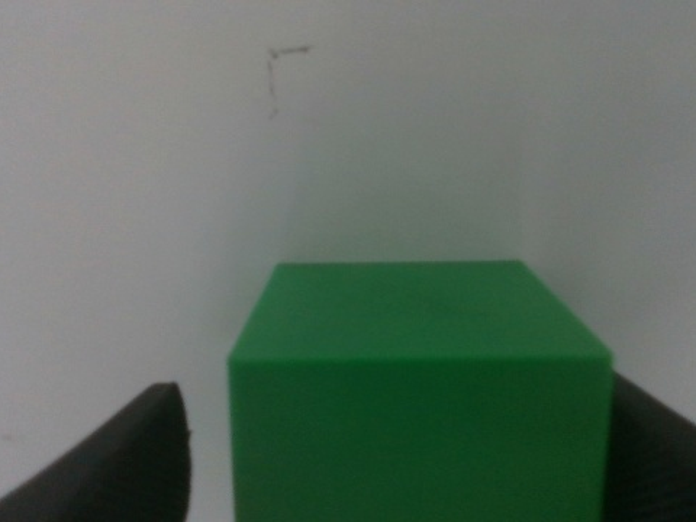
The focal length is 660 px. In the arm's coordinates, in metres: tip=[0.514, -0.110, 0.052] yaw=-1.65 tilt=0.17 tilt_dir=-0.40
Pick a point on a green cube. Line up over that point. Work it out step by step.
Green cube: pixel (418, 384)
Going straight down, the gripper lands at: (386, 431)
Error right in the image ≈ 0.003 m
Error up in the image ≈ 0.016 m
Image right, in the arm's axes = (cos(yaw), sin(yaw)) = (cos(-1.65), sin(-1.65)) = (-0.079, -0.997)
Image up, in the arm's axes = (-sin(yaw), cos(yaw)) = (0.997, -0.079)
Move = error right × image right + error up × image up = 0.003 × (-0.079, -0.997) + 0.016 × (0.997, -0.079) = (0.016, -0.004) m
Goal = tip + move = (0.514, -0.110) + (0.016, -0.004) = (0.530, -0.114) m
Distance to move = √(0.016² + (-0.004)²) = 0.016 m
Already lined up (within 0.02 m)? 0.016 < 0.02, so yes
